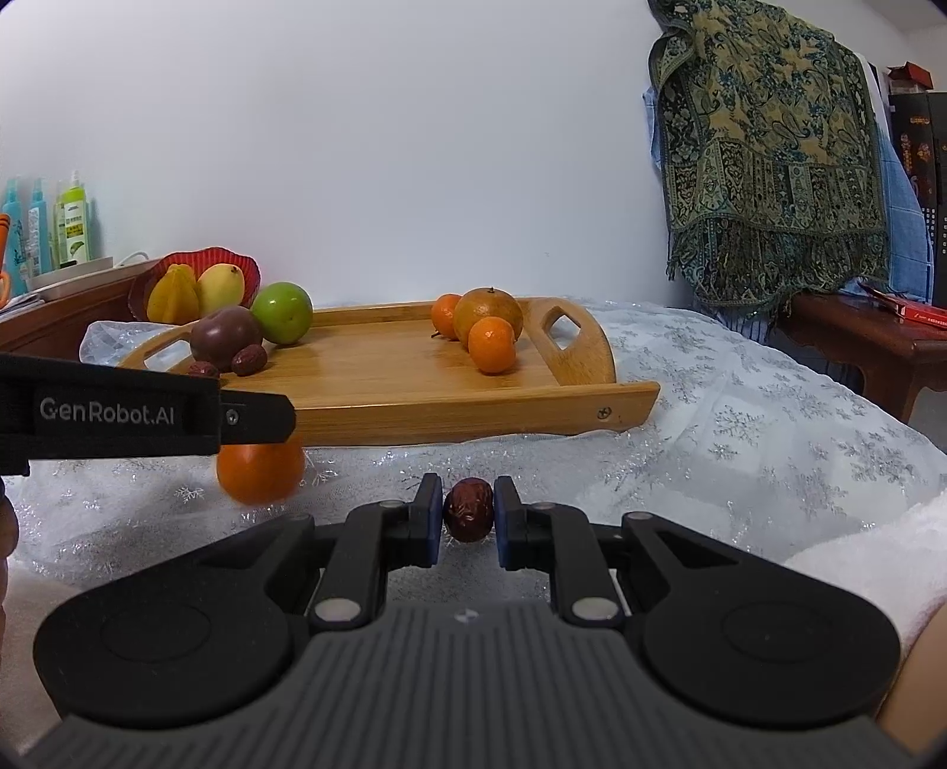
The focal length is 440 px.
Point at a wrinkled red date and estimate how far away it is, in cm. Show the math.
Location: (468, 506)
Opposite edges: (468, 478), (468, 543)
Size in pixels = 543 - 478 = 65 px
Physical size ≈ 2.0 cm
Depth = focal length × physical size / size in pixels = 440 × 2.0 / 65 = 13.5 cm
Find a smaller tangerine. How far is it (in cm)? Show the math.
Location: (491, 343)
Opposite edges: (491, 316), (491, 374)
Size in pixels = 374 - 316 = 58 px
Physical size ≈ 3.7 cm
Depth = focal length × physical size / size in pixels = 440 × 3.7 / 58 = 28.1 cm
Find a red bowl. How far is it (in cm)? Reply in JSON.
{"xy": [136, 303], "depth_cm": 51.2}
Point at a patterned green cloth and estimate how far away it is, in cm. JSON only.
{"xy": [770, 167], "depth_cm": 58.1}
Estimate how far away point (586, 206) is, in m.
0.708
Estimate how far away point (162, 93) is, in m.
0.563
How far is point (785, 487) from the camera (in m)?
0.174
